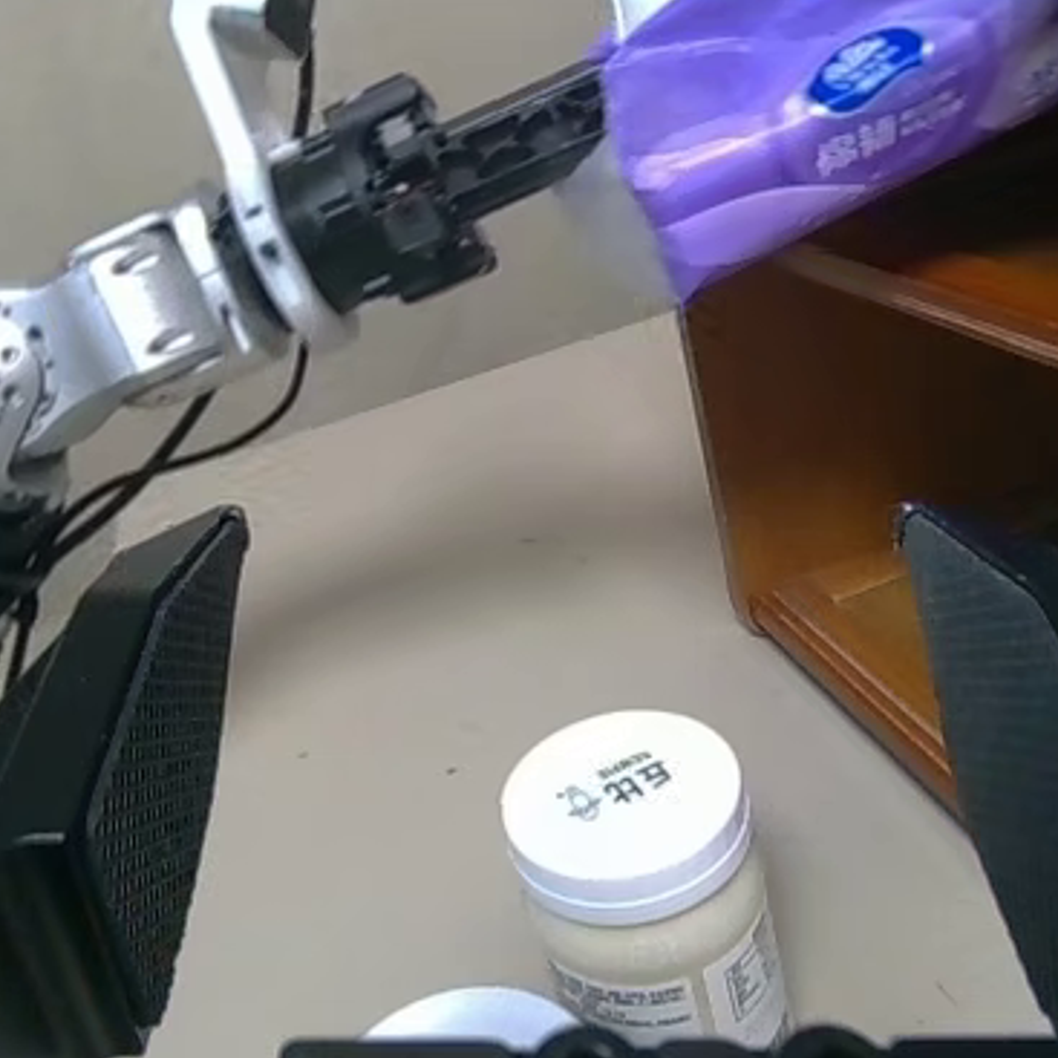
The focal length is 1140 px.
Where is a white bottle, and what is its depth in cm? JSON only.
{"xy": [627, 814], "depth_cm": 22.9}
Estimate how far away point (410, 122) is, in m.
0.325
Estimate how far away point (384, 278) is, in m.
0.336
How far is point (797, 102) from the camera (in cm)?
24.3
